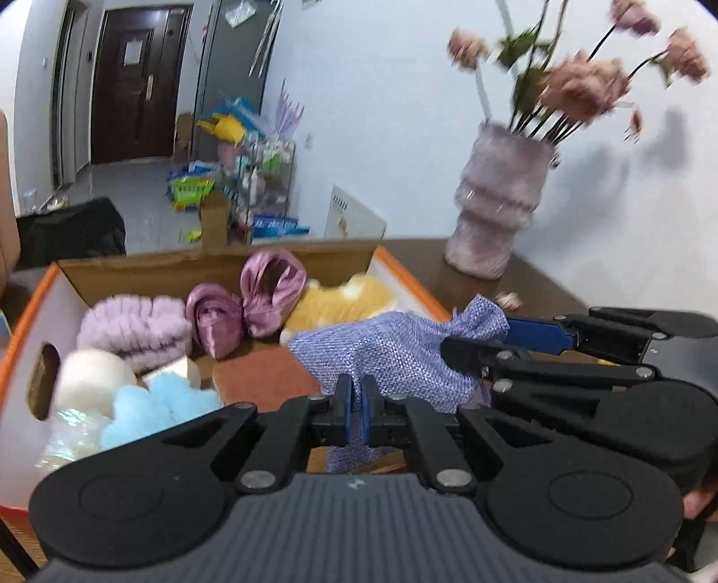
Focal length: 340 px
point 235,111-point 328,204 closer to camera:
point 328,204
point 111,404 z distance from camera:
0.15 metres
point 263,94 camera distance:
2.24 metres
